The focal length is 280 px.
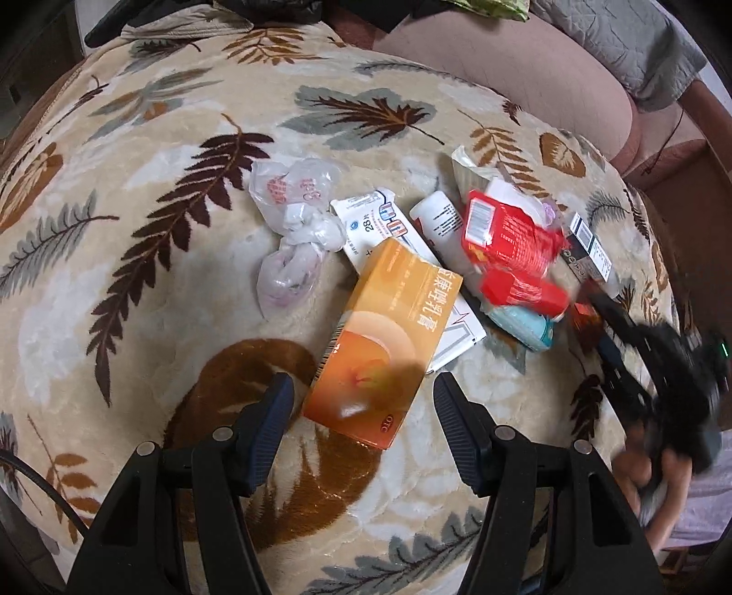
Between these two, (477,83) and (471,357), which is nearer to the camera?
(471,357)

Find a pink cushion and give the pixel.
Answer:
(503, 78)

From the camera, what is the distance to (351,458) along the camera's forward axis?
0.452ft

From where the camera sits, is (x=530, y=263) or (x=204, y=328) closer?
(x=204, y=328)

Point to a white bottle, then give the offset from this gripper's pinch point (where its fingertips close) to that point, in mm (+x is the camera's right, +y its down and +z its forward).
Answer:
(441, 229), offset (52, -85, 46)

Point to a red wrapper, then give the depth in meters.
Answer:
(508, 242), 0.160 meters

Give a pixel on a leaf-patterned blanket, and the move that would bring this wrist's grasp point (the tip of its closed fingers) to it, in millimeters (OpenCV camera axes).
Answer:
(137,238), offset (-153, -80, 10)

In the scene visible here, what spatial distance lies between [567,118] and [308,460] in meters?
0.698

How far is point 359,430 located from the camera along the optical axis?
0.409ft

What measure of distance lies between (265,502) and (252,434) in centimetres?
7.9

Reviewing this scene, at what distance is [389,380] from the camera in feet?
0.428

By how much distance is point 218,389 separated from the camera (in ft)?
0.423

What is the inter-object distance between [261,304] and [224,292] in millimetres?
26

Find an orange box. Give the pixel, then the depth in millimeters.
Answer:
[379,329], 134 millimeters

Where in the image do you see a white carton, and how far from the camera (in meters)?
(375, 219), 0.172 meters

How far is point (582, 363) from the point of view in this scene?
0.679 feet

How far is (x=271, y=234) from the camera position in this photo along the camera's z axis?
0.168 metres

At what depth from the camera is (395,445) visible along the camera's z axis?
0.147 meters

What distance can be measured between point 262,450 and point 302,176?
0.435 ft

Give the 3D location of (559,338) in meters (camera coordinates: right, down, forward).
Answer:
(0.177, 0.030, 0.208)

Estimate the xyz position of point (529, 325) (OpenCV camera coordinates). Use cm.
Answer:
(11.5, 1.4, 17.1)

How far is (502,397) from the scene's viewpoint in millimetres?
175

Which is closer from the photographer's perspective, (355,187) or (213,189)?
(213,189)
